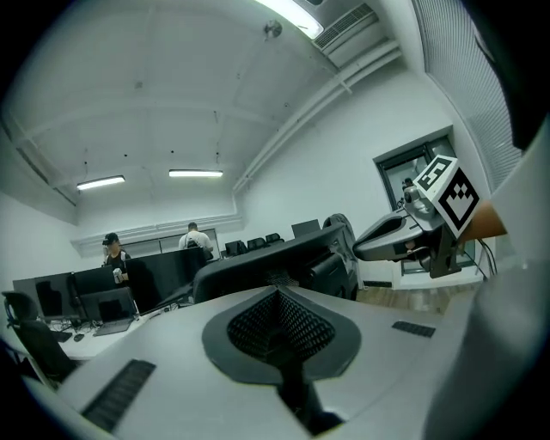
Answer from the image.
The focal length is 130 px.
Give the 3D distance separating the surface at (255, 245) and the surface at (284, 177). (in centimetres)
Best guess: 163.5 cm.
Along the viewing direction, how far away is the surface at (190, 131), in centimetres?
Around 203.6 cm.
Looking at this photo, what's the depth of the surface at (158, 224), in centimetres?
276.9 cm from the camera.
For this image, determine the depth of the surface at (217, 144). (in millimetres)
2678 mm or so.
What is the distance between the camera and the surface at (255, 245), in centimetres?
Roughly 235.9 cm.
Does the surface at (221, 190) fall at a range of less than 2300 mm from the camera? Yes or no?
no
